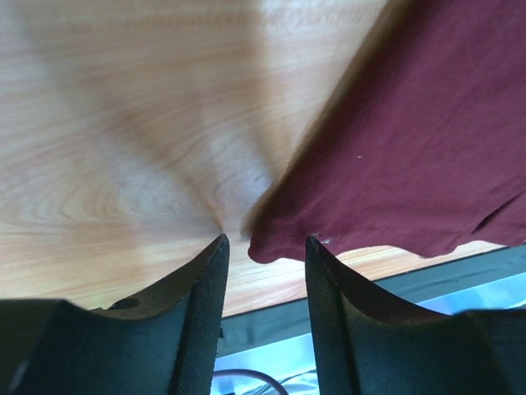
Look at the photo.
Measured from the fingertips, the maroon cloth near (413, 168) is 2.9 inches away.
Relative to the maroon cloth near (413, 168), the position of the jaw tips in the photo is lower.
